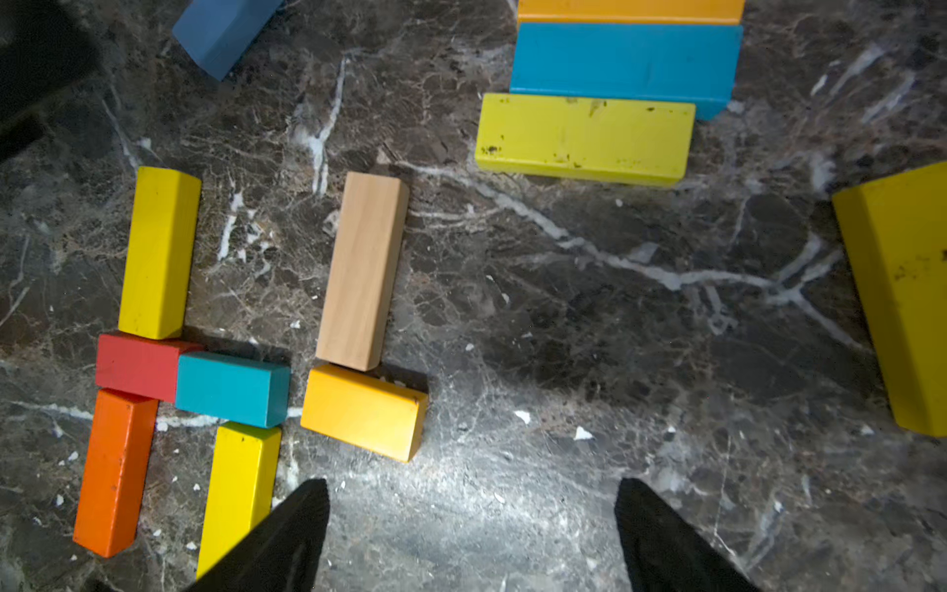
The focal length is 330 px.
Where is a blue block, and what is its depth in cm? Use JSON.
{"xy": [646, 62], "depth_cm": 14.2}
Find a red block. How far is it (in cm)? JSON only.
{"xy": [136, 364], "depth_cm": 19.1}
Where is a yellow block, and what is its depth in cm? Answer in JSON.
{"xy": [554, 136], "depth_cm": 14.9}
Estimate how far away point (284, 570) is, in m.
0.074
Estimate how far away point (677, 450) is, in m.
0.149
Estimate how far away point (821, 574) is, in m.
0.139
